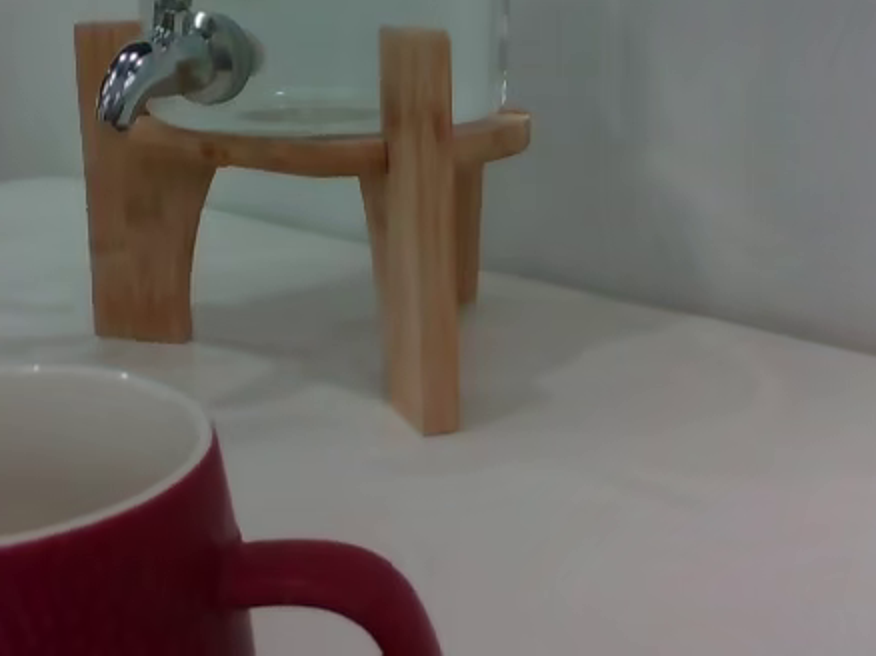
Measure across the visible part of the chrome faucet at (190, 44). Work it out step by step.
Real span: about 4.3 cm
Endpoints: (152, 24), (249, 75)
Span in pixels = sqrt((249 - 152)^2 + (75 - 24)^2) = 110 px
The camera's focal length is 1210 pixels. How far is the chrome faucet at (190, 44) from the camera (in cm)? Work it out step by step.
Depth = focal length * real span / span in pixels = 1210 * 4.3 / 110 = 47.3 cm
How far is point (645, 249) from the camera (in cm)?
60.4
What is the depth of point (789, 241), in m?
0.552
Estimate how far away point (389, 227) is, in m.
0.449
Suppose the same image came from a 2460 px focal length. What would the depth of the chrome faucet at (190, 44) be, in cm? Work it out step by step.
Depth = focal length * real span / span in pixels = 2460 * 4.3 / 110 = 96.2 cm
